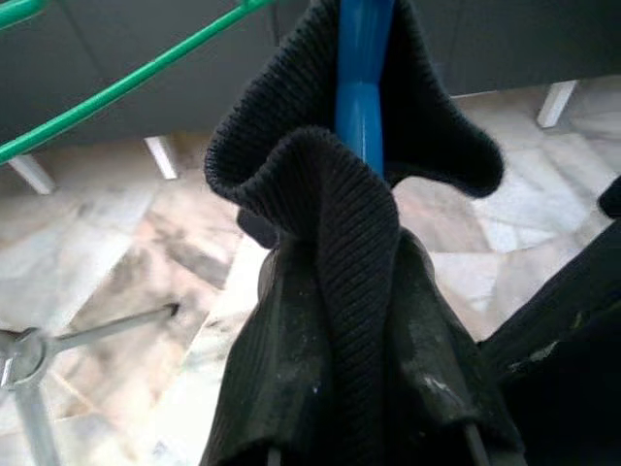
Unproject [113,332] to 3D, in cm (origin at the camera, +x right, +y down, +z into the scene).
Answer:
(-39.4, 18.7, 74.9)

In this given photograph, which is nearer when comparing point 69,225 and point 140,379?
point 140,379

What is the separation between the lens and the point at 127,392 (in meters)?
0.79

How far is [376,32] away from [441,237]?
3.007 feet

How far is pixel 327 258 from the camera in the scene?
62 millimetres

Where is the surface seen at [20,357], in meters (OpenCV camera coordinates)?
(-0.394, 0.162, 0.514)

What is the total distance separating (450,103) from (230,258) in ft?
3.01

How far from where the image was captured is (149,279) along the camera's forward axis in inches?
37.12

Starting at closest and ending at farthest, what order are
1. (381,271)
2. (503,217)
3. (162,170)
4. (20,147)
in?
(381,271), (20,147), (503,217), (162,170)

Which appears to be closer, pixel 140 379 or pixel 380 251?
pixel 380 251

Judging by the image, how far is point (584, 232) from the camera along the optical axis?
2.971 feet

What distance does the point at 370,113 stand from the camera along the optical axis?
73 mm

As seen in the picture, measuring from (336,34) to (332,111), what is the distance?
0.045ft

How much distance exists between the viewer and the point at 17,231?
42.48 inches

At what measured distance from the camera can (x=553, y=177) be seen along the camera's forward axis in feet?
3.31

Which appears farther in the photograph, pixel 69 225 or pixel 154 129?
pixel 69 225

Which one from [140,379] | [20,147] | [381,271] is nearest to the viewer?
[381,271]

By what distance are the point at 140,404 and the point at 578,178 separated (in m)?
1.15

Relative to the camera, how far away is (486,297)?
0.84 metres

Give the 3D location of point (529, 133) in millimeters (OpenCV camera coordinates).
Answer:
(606, -292, 1112)

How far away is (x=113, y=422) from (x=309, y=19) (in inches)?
34.95

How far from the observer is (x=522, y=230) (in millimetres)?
927

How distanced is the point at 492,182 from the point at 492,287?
85.7 centimetres
